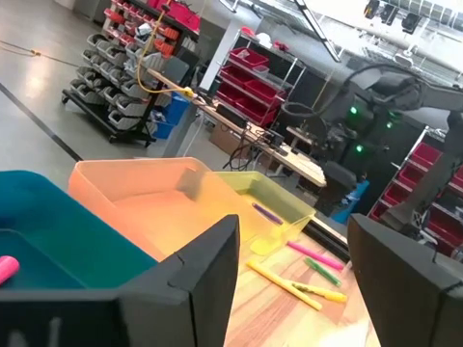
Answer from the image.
side offset from the fingertips to the pink marker at pixel (2, 269) (millimetres; count right as positive) = -231
Euclidean distance to the yellow marker at pixel (281, 282) from fingertips (millimetres) = 414
the pink marker at pixel (2, 269) forward offset from the gripper tips along the gripper's axis (millimetres) = 117
